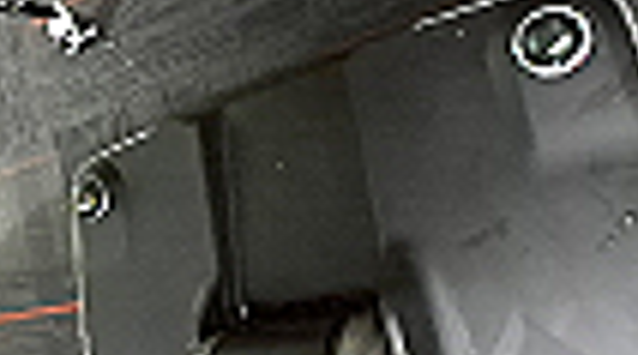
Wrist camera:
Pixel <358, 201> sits 545 mm from the camera.
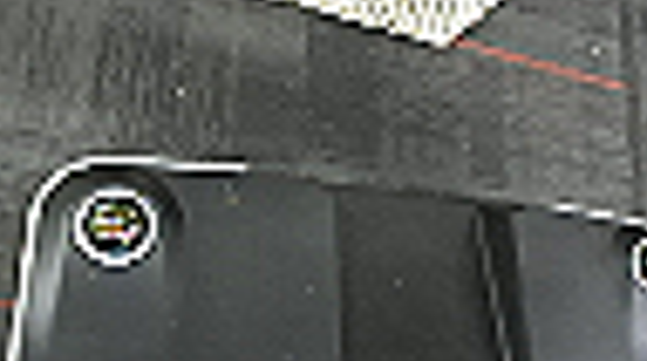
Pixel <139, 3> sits 789 mm from the camera.
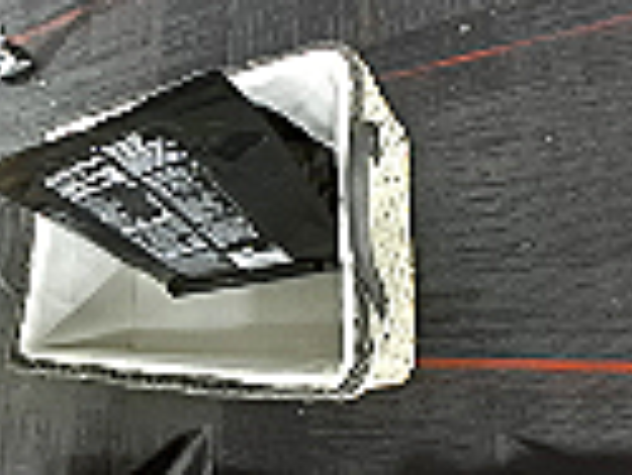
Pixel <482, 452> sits 423 mm from the camera.
